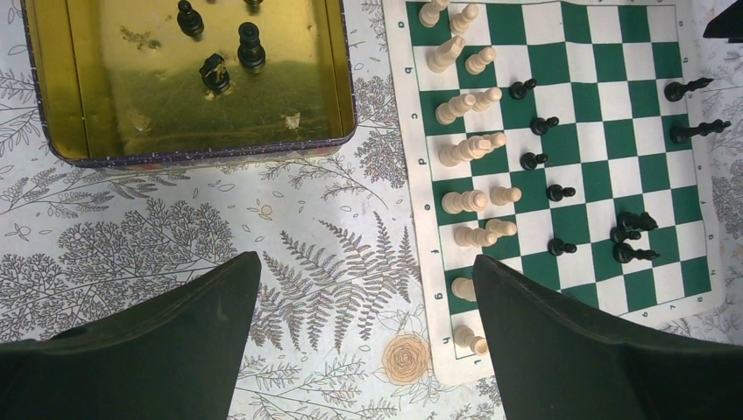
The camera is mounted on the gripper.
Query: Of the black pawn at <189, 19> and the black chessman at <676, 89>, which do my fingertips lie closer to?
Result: the black pawn
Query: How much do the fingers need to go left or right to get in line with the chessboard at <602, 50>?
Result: 22.0 cm to the right
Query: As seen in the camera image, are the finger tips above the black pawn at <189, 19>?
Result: no
